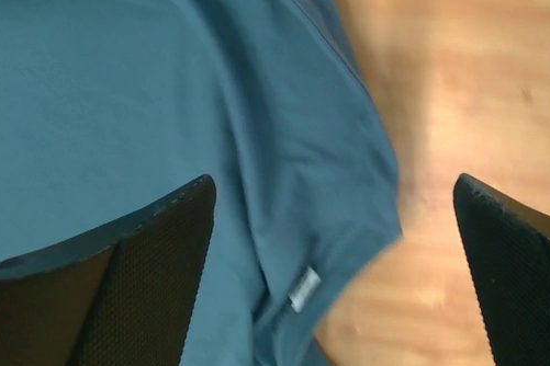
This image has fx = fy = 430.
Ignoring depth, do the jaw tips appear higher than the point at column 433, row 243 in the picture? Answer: Yes
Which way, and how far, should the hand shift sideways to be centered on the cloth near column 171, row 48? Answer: Left 120 millimeters
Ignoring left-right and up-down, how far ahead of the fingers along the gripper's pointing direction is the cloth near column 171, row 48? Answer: 162 millimeters
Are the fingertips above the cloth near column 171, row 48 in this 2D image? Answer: No
